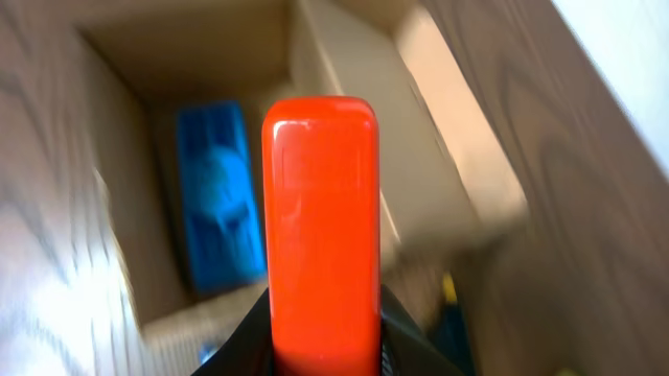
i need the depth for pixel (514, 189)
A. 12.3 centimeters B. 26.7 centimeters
B
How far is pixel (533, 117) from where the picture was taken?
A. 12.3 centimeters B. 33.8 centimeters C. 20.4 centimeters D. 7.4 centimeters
B
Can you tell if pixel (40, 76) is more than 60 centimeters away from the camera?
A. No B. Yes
A
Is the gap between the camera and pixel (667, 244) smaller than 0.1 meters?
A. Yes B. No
B
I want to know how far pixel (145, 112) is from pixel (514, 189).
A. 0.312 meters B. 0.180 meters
A
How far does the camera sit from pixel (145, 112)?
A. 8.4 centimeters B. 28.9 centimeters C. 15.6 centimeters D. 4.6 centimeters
B
